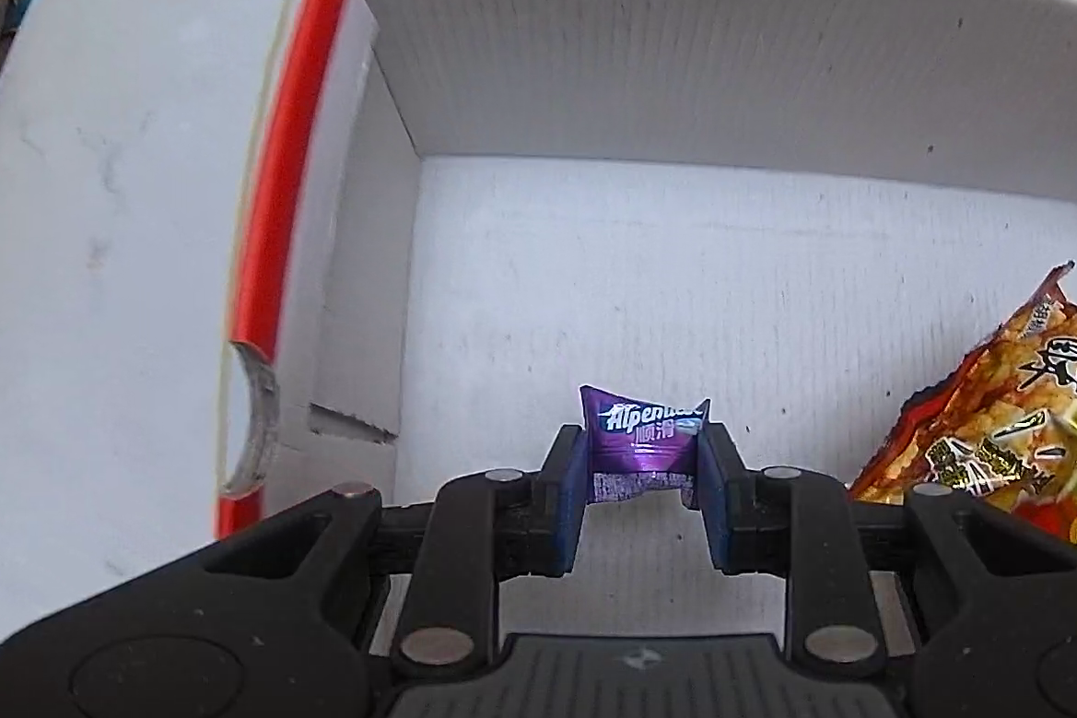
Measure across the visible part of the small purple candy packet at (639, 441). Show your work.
True span: about 2.2 cm
Edge pixels: (634, 495), (644, 402)
Span in the image = sqrt((644 - 634)^2 + (495 - 402)^2) = 94 px
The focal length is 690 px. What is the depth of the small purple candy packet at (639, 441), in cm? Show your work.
Depth = focal length * true span / span in the image = 690 * 2.2 / 94 = 16.1 cm
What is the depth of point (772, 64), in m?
0.185
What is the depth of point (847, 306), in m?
0.232
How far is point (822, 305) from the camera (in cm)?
23.1
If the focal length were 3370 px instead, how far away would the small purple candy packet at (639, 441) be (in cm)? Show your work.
Depth = focal length * true span / span in the image = 3370 * 2.2 / 94 = 78.9 cm
